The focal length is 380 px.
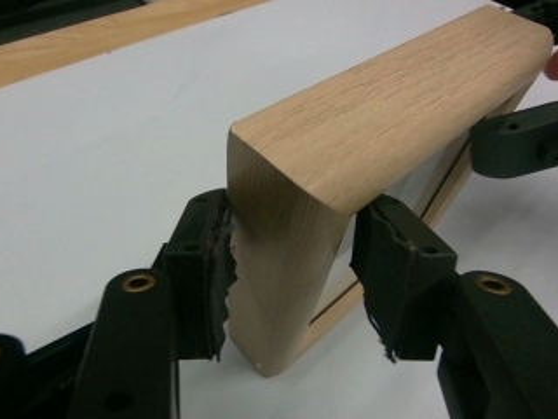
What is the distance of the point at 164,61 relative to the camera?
305 mm

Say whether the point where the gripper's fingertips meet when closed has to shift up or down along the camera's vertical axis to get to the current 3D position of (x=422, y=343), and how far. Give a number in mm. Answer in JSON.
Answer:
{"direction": "down", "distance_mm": 18}

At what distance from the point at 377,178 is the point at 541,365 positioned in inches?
1.64

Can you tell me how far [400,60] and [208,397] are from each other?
14.5 centimetres

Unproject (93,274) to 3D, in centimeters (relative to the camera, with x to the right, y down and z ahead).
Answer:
(-9.4, 3.3, 18.5)

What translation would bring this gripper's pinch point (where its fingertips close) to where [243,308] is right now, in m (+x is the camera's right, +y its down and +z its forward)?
(-0.016, 0.028, 0.023)

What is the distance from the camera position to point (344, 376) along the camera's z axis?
0.17m

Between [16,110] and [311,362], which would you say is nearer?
[311,362]

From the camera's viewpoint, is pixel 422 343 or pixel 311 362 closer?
pixel 422 343

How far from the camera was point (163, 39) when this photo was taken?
1.072 feet

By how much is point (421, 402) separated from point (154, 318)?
151 millimetres

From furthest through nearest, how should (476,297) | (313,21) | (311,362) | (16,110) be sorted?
(313,21), (16,110), (311,362), (476,297)

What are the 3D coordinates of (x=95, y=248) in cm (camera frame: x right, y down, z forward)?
(-9.7, 2.1, 19.4)

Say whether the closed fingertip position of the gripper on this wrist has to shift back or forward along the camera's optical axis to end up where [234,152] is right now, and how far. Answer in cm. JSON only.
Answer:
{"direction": "back", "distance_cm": 3.2}

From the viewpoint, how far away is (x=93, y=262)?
189 millimetres

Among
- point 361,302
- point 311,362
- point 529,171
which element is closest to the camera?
point 529,171

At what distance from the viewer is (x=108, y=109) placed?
0.26 m

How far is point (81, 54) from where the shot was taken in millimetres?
334

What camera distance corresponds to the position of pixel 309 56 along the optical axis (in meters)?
0.34

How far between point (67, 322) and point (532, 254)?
254 millimetres

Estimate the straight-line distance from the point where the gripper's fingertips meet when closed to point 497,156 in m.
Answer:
0.07

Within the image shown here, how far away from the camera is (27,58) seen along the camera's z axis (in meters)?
0.32

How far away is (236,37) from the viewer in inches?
13.47

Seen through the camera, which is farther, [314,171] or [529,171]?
[529,171]

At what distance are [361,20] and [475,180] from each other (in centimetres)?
22.2

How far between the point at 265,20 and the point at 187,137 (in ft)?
0.60

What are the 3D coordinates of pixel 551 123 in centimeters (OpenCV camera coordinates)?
(8.3, -2.6, 12.0)
